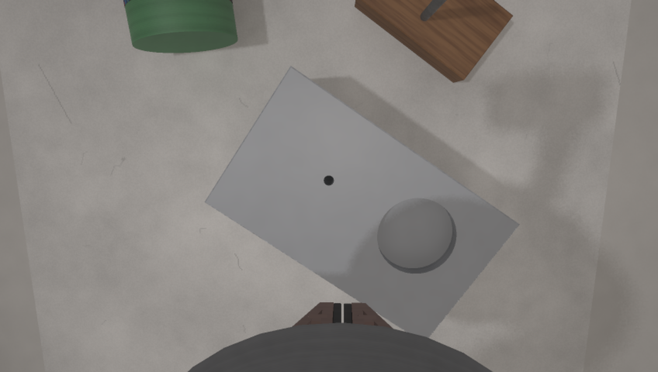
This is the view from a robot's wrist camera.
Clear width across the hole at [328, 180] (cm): 0.4
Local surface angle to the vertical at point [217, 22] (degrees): 34
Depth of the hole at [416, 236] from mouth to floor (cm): 0.6
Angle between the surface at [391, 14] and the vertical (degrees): 90
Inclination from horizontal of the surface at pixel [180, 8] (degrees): 18
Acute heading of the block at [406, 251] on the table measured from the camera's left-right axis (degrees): 34
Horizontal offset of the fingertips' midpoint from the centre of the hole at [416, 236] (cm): 3.3
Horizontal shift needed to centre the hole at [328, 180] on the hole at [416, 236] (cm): 4.1
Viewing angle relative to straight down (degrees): 11
